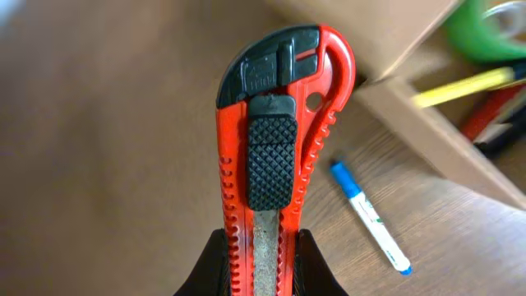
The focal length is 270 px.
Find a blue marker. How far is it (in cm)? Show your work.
Pixel: (360, 204)
Edge pixels: (333, 163), (408, 275)
Apparent span = √((408 − 333)² + (275 − 163)²) = 135 px
Real span ≈ 14.1 cm
Distance = focal length × real span ÷ apparent span = 270 × 14.1 ÷ 135 = 28.2 cm
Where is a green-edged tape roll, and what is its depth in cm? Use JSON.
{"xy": [477, 38], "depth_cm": 21.9}
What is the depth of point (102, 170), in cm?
31.8
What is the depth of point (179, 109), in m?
0.297
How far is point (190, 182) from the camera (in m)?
0.306
